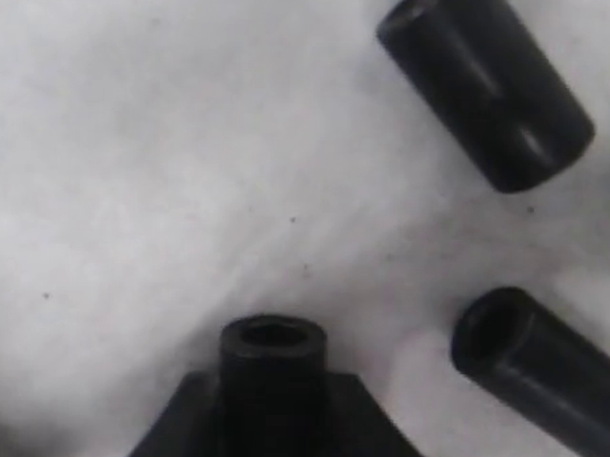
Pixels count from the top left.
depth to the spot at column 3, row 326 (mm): 112
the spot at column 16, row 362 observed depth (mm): 114
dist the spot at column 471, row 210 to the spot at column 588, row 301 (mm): 31
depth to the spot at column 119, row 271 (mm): 114
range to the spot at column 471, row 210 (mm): 122
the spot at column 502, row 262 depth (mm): 126
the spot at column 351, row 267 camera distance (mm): 121
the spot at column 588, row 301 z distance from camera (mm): 131
